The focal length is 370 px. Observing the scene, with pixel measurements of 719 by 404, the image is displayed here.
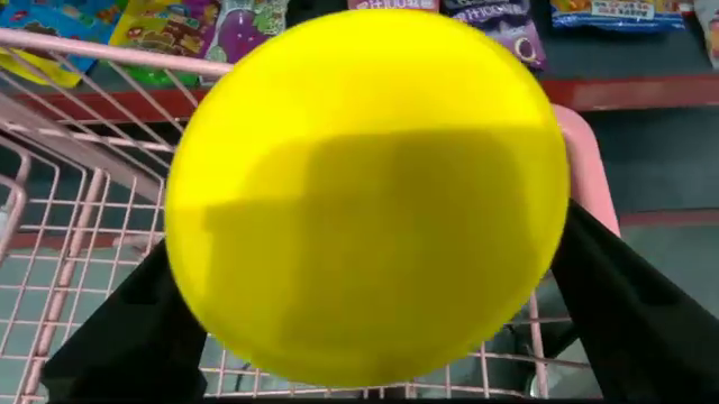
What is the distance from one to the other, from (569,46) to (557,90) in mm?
61

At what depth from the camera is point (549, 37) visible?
0.437 metres

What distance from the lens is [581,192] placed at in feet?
0.501

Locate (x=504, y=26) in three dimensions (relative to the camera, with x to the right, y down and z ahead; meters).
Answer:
(0.175, -0.215, 0.435)

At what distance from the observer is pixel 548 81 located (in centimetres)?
41.8

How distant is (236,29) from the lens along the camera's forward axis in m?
0.416

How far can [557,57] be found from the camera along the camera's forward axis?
1.401ft

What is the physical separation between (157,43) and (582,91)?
49.7cm

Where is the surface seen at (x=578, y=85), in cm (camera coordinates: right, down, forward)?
(25.3, -13.9, 41.8)

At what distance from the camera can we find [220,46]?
414 millimetres

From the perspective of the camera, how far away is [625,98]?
431mm

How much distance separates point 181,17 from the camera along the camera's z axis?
43.3cm

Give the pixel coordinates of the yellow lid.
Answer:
(365,196)
